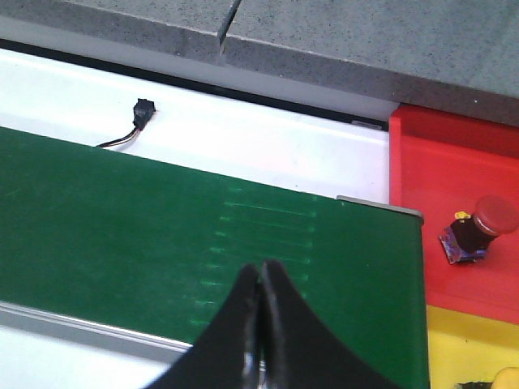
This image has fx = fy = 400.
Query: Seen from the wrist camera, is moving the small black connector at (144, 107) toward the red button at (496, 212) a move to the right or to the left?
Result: right
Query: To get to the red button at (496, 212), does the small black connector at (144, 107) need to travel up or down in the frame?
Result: down
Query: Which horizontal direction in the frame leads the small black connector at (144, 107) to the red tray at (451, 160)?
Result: right
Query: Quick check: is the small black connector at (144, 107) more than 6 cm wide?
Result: no
